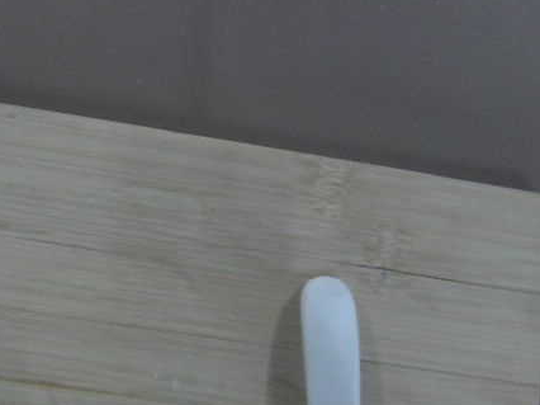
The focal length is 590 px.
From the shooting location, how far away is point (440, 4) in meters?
0.22

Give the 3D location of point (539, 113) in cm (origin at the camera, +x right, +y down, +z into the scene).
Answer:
(9.7, -3.2, 21.9)

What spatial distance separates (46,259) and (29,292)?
1.2 cm

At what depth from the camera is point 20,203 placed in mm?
184

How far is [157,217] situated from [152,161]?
1.8 centimetres

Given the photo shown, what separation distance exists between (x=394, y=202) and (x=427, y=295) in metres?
0.03

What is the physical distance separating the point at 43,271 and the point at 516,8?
18.8 centimetres

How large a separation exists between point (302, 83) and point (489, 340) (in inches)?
4.30

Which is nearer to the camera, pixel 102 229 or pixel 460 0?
pixel 102 229

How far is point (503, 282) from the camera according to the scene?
0.20 metres

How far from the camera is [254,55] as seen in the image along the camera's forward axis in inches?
8.18

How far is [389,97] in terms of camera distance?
0.21m

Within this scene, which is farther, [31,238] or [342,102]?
[342,102]

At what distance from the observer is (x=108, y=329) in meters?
0.19

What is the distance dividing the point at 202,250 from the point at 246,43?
0.07 m

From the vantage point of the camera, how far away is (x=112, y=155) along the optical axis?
0.19 m

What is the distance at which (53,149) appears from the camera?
0.19 metres

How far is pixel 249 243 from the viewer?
19.3 cm

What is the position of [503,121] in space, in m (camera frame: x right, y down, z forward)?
(0.084, -0.029, 0.218)

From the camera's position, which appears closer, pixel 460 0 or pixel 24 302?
pixel 24 302

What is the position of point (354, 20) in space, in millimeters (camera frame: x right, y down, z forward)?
(30, -64, 212)
